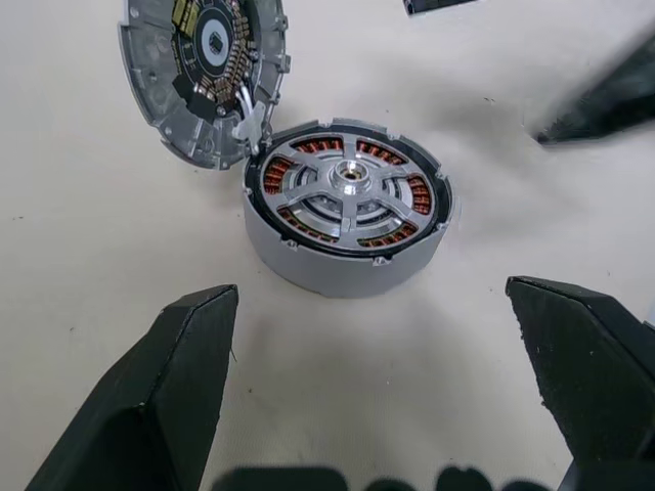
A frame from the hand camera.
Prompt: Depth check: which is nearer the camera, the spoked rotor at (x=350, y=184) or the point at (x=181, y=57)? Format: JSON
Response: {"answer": "point at (x=181, y=57)"}

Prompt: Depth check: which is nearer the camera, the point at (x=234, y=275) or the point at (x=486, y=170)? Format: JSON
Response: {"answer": "point at (x=234, y=275)"}

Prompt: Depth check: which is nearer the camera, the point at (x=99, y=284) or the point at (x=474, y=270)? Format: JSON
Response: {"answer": "point at (x=99, y=284)"}

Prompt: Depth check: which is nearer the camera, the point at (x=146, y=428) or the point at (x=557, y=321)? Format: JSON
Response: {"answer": "point at (x=146, y=428)"}

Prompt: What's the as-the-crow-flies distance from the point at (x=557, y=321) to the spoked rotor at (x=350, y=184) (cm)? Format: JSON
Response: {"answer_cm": 9.4}

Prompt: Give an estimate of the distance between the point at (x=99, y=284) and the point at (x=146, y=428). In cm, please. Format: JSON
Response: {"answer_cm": 9.9}

